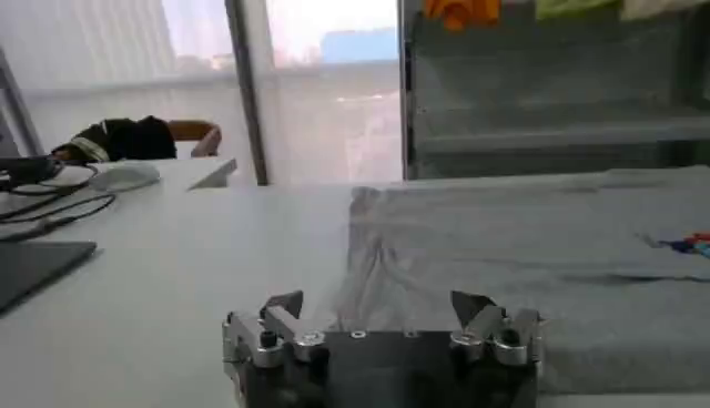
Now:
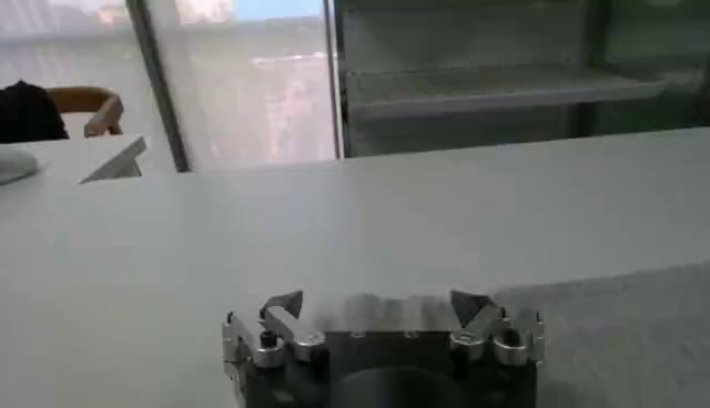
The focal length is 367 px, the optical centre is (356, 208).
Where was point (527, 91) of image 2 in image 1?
[602, 129]
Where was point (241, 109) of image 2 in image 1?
[319, 141]
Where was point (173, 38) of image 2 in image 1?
[267, 80]
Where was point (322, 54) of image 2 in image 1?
[398, 94]
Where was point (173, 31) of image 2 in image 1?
[268, 74]
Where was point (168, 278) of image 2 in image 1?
[243, 261]
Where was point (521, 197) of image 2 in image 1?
[561, 221]
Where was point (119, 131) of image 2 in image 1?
[216, 154]
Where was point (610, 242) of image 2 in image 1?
[642, 263]
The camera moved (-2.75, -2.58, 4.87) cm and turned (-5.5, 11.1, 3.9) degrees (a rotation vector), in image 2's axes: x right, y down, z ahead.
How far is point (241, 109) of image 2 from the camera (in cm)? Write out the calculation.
Same point in image 1: (319, 141)
Lens distortion: small
Without the rotation = (319, 141) rotated by (5.5, -11.1, -3.9) degrees = (237, 106)
Parallax in x = 237 - 241 = -4 px, too small to triangulate
Estimated depth ≈ 157.2 cm
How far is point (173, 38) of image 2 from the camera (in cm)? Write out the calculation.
Same point in image 1: (267, 80)
Lens distortion: small
Without the rotation = (267, 80) rotated by (5.5, -11.1, -3.9) degrees = (170, 37)
Parallax in x = 170 - 173 = -3 px, too small to triangulate
Estimated depth ≈ 143.5 cm
